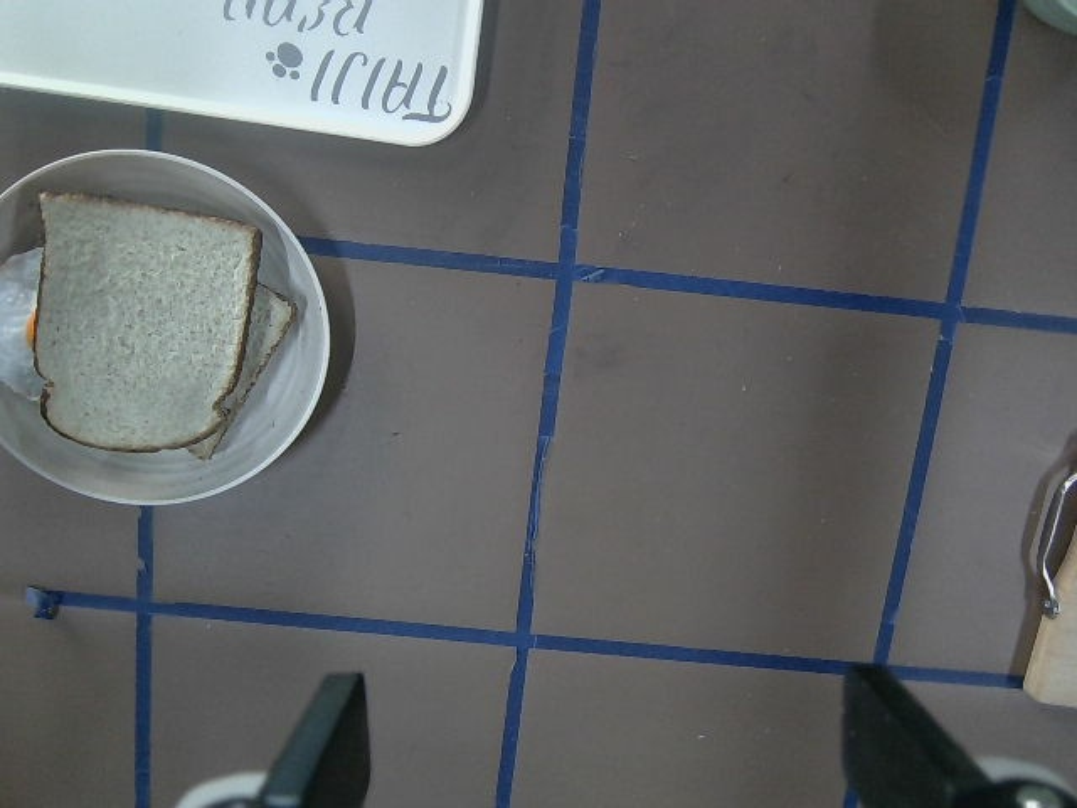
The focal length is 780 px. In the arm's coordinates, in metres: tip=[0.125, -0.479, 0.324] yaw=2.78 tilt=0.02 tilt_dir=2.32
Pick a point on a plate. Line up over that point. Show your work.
Plate: pixel (162, 478)
Going straight down, the gripper lands at: (553, 434)
Gap right in the image ≈ -0.238 m
Gap up in the image ≈ -0.019 m
Image right, in the arm's axes = (cos(yaw), sin(yaw)) = (cos(2.78), sin(2.78)) = (-0.935, 0.354)
Image up, in the arm's axes = (-sin(yaw), cos(yaw)) = (-0.354, -0.935)
Move = gap right * image right + gap up * image up = -0.238 * (-0.935, 0.354) + (-0.019) * (-0.354, -0.935) = (0.229, -0.066) m
Target = tip + move = (0.125, -0.479) + (0.229, -0.066) = (0.354, -0.545) m
Distance to move = sqrt(0.229^2 + (-0.066)^2) = 0.238 m
Lined up before the move (within 0.02 m)? 0.238 >= 0.02, so no
